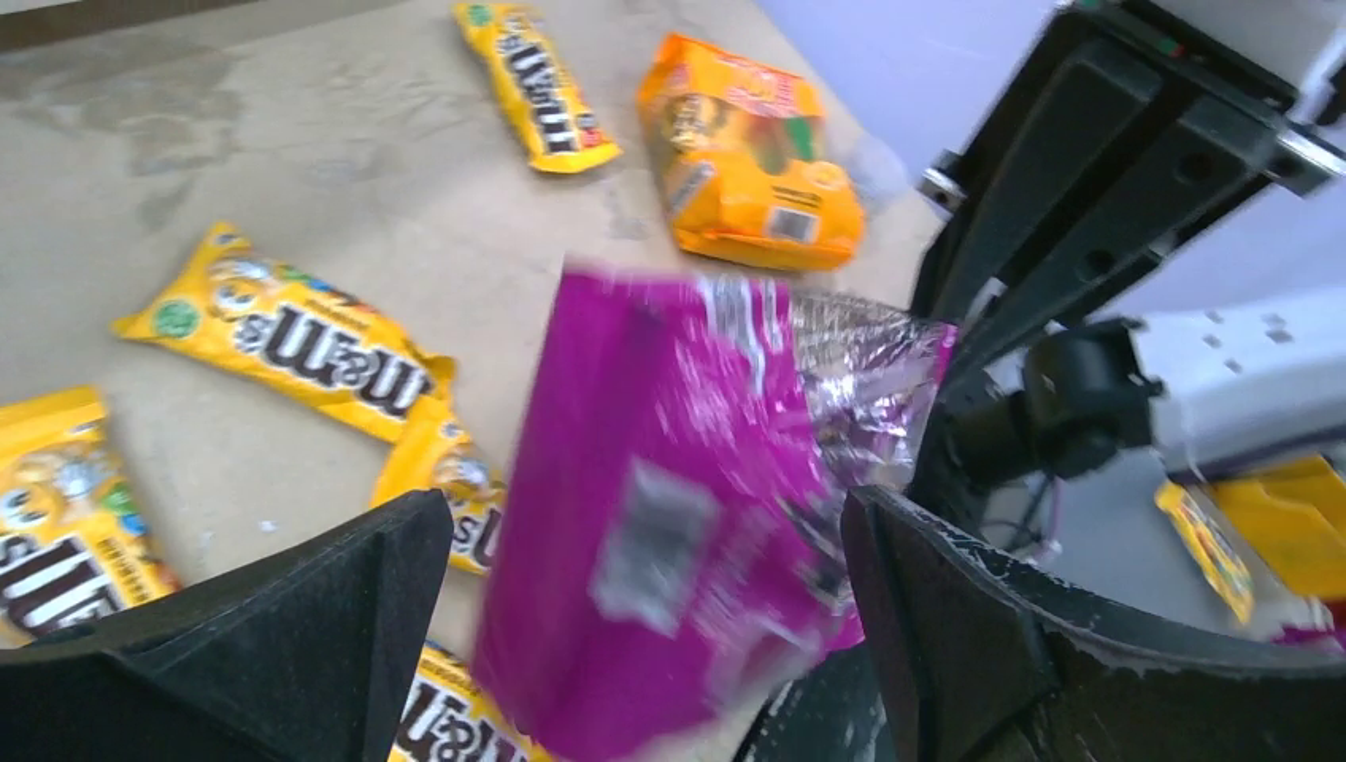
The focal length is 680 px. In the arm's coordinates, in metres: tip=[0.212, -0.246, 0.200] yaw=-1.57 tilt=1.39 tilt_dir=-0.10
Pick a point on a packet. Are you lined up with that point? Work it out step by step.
Packet: pixel (249, 316)
Where the gripper would land, going straight down: (439, 639)
Offset right in the picture ≈ -0.104 m
Offset up in the picture ≈ 0.112 m
Picture right, in the arm's axes = (cos(yaw), sin(yaw)) = (cos(-1.57), sin(-1.57)) = (0.001, -1.000)
Picture up, in the arm's axes = (-sin(yaw), cos(yaw)) = (1.000, 0.001)
Move = offset right × picture right + offset up × picture up = -0.104 × (0.001, -1.000) + 0.112 × (1.000, 0.001) = (0.112, 0.104) m
New position = tip + move = (0.212, -0.246) + (0.112, 0.104) = (0.324, -0.142) m
Length of the move = √(0.112² + 0.104²) = 0.153 m
Lined up (within 0.02 m)? 0.153 ≥ 0.02, so no
